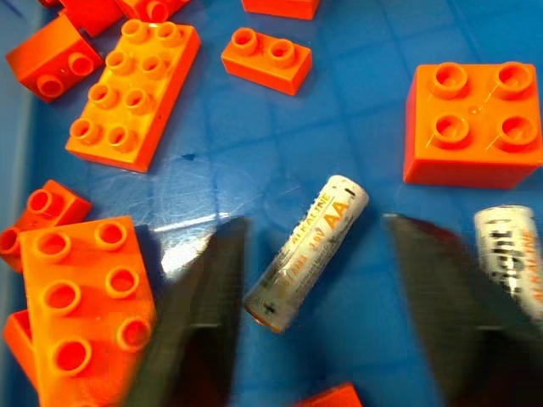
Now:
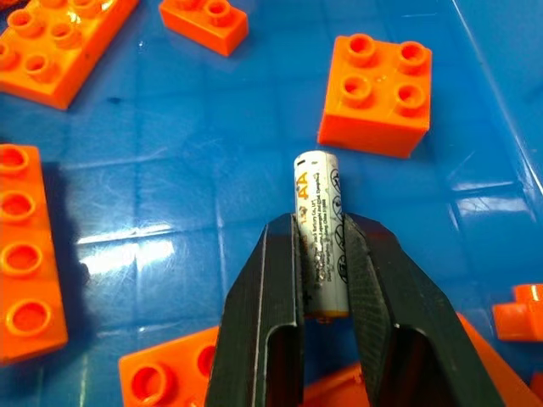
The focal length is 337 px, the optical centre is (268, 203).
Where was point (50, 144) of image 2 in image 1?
[137, 208]
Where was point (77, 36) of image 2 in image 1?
[150, 100]
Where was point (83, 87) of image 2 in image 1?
[159, 147]
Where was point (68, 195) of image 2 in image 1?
[160, 259]
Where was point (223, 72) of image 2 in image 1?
[292, 113]
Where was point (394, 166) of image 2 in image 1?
[495, 200]
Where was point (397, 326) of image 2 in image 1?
on the gripper
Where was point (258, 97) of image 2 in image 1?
[332, 135]
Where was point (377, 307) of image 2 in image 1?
on the gripper
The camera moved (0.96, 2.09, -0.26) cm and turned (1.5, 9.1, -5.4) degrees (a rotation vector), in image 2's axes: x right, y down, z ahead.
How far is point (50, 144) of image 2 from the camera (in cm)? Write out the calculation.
Match in image 1: (137, 208)
Lens distortion: small
With the camera's turn undone = (137, 208) rotated by (-1.5, -9.1, 5.4) degrees = (70, 202)
Shift in y = 202 - 144 = 58 px
Pixels from centre = 202 - 203 = -1 px
Depth = (focal length * move down - pixels from centre * move ahead) / shift = (337 * 2.09 - (-1) * (-0.26)) / 58 = (704.33 - 0.26) / 58 = 704.07 / 58 = 12.1 cm
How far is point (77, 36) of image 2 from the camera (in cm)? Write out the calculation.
Match in image 1: (150, 100)
Lens distortion: small
With the camera's turn undone = (150, 100) rotated by (-1.5, -9.1, 5.4) degrees = (98, 89)
Shift in y = 89 - 36 = 53 px
Pixels from centre = 89 - 203 = -114 px
Depth = (focal length * move down - pixels from centre * move ahead) / shift = (337 * 2.09 - (-114) * (-0.26)) / 53 = (704.33 - 29.64) / 53 = 674.69 / 53 = 12.7 cm
